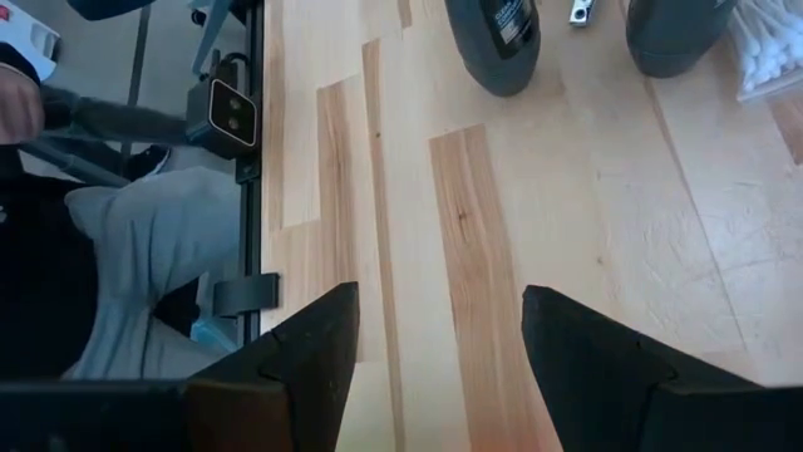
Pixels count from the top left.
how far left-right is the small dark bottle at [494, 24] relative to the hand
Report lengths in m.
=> right: 0.035 meters
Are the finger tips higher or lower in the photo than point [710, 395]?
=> higher
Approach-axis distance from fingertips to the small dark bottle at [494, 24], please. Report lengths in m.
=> around 0.128 meters
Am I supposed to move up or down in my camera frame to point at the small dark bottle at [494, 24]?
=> up
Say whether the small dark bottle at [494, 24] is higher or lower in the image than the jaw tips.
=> higher
